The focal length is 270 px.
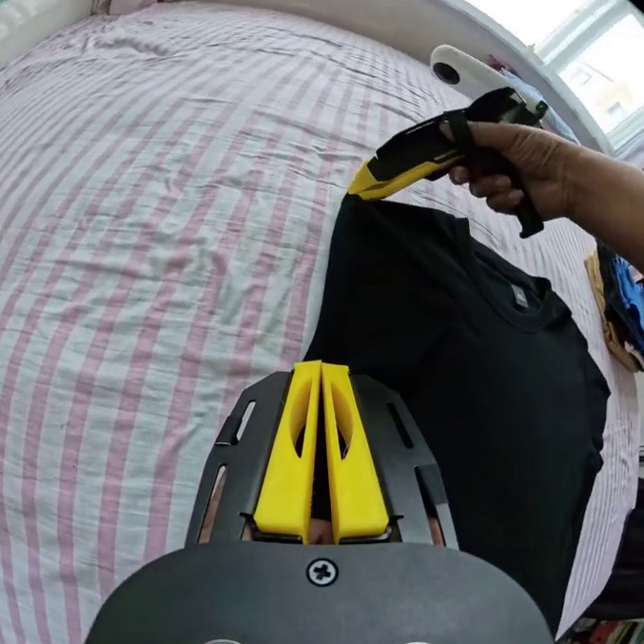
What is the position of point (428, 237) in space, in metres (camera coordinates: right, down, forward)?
(0.119, -0.097, 0.286)

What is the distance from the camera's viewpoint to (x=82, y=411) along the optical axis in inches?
5.18

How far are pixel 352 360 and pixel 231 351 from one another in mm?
91

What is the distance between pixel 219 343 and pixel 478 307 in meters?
0.266

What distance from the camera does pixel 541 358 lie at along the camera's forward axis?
0.978 feet

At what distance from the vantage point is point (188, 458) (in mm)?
149

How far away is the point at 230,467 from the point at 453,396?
0.212 meters

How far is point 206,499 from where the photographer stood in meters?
0.059

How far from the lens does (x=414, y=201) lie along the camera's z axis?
323 millimetres

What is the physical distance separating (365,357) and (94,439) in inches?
8.23

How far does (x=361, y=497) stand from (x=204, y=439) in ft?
0.448

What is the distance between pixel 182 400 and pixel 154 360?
0.116ft

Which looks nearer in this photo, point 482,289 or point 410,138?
point 410,138

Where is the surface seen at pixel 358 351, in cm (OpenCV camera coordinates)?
(2.8, 2.3, 20.9)

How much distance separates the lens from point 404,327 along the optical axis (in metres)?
0.230

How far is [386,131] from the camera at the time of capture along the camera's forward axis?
0.380m

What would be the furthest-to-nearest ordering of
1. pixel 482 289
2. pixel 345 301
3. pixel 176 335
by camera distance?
pixel 482 289, pixel 345 301, pixel 176 335

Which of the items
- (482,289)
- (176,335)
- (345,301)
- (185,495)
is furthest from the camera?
(482,289)

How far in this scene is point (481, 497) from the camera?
19.1 cm

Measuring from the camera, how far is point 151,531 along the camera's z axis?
0.386ft

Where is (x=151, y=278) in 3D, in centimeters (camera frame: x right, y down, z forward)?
(-13.2, -3.9, 18.6)

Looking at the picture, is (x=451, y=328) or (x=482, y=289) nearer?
(x=451, y=328)

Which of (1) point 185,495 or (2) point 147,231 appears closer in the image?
(1) point 185,495
